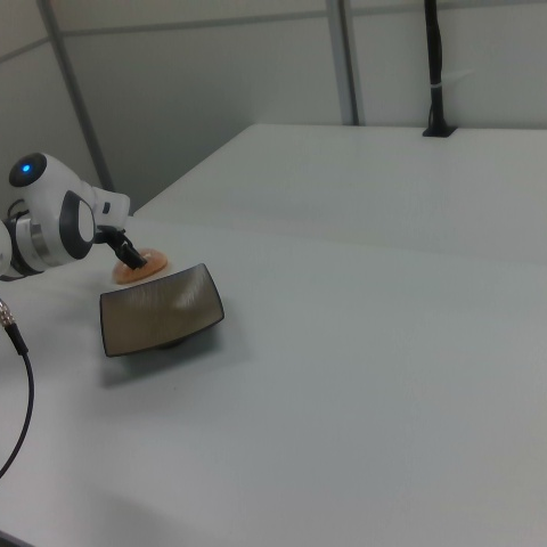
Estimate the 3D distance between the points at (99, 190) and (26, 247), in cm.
18.5
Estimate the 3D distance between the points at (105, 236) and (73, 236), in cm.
18.0
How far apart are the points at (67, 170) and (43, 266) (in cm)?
16.4
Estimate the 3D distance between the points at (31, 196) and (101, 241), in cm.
21.4
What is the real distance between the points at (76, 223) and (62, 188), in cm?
6.6
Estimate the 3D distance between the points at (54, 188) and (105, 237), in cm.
19.5
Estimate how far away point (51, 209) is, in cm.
110.1
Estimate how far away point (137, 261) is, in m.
1.34
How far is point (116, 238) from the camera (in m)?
1.31
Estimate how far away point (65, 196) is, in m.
1.12
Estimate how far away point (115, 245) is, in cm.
131.4
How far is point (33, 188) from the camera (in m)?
1.09
